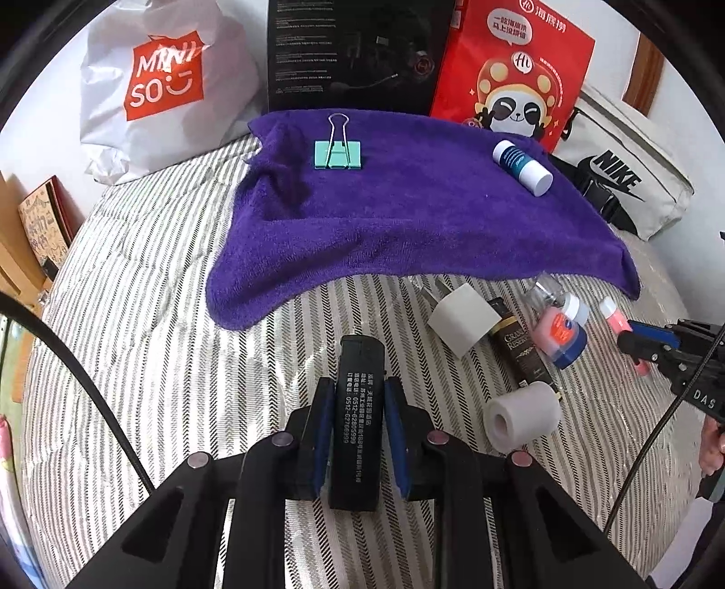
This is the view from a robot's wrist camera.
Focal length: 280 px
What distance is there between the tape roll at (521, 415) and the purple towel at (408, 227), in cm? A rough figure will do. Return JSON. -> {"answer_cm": 11}
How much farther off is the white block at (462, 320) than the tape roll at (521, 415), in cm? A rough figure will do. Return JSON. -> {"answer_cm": 3}
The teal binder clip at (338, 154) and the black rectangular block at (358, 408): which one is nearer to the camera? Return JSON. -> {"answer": "black rectangular block"}
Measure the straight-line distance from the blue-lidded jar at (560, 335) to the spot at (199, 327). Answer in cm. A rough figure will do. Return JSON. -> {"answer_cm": 22}
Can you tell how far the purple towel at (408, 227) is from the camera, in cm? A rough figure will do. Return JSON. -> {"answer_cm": 14}
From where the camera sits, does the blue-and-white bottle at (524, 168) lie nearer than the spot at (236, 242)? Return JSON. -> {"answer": false}
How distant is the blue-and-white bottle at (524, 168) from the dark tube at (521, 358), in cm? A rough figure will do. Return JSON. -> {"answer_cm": 24}
